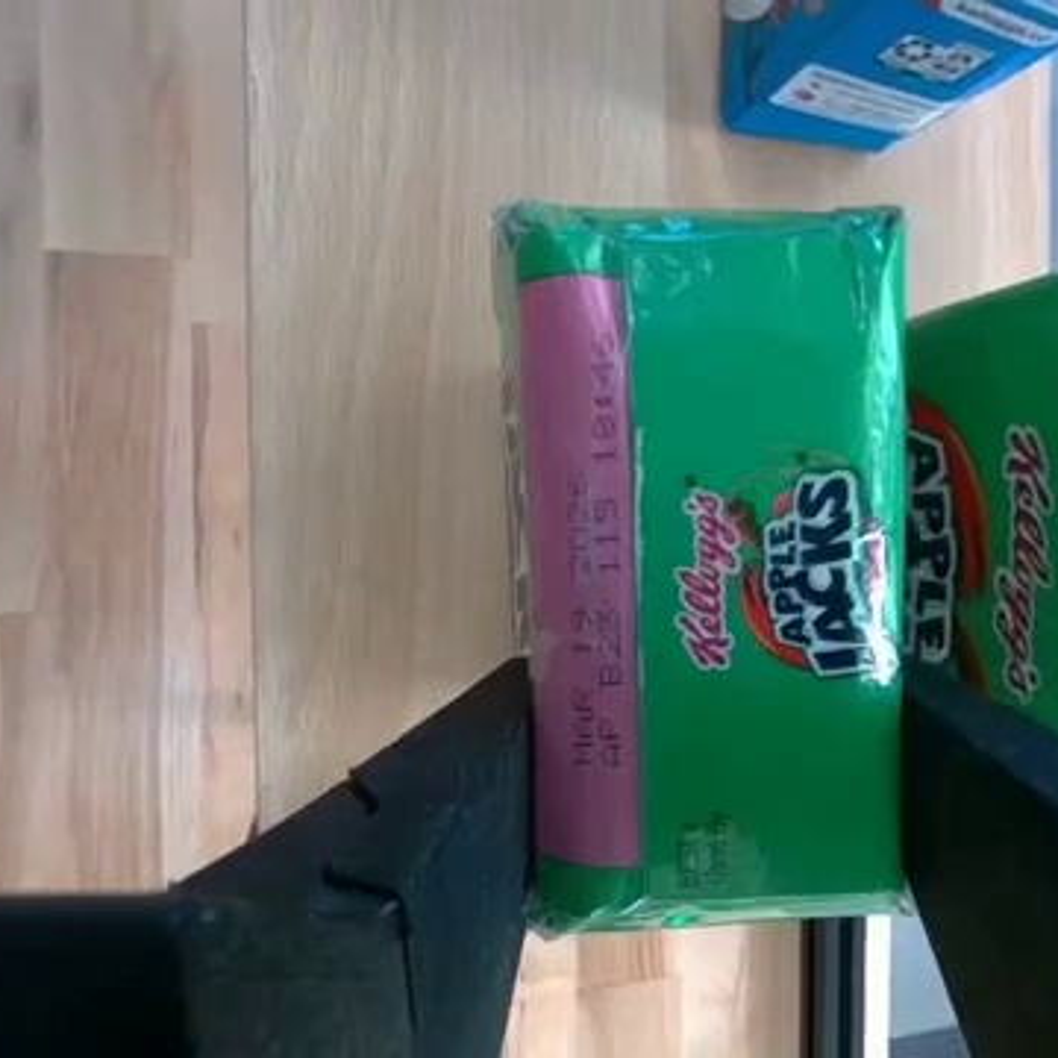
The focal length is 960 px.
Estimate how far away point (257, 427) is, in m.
0.19
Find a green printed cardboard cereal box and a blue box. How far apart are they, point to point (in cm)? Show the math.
Green printed cardboard cereal box: pixel (703, 324), depth: about 8.8 cm
Blue box: pixel (844, 72), depth: about 18.4 cm
Gap in the image plane: about 7.8 cm
Depth gap = 18.4 - 8.8 = 9.6 cm
Total distance = sqrt(gap in the image plane^2 + depth gap^2) = sqrt(7.8^2 + 9.6^2) = 12.4 cm
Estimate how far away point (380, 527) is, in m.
0.20
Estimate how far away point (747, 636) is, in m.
0.09
